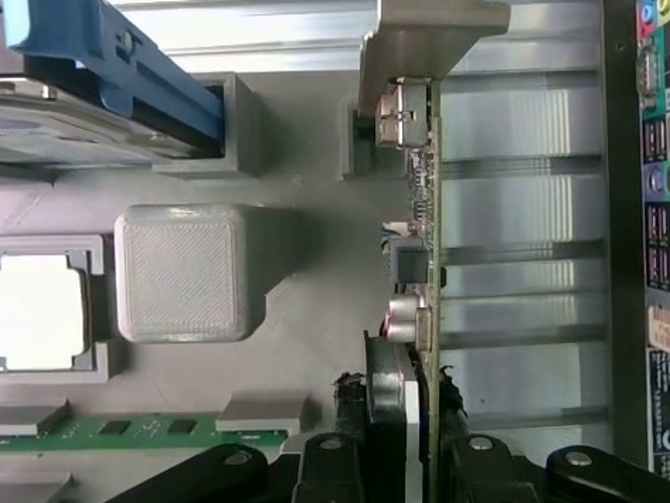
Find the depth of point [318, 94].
25.0 centimeters
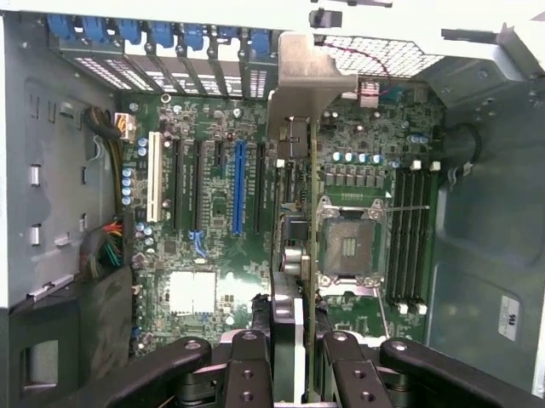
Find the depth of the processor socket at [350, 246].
34.7 centimeters
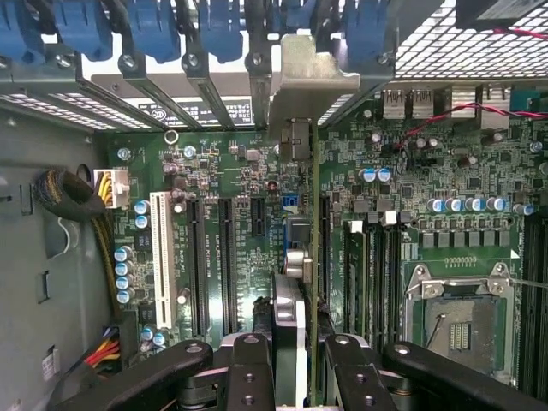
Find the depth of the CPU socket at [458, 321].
22.8 centimeters
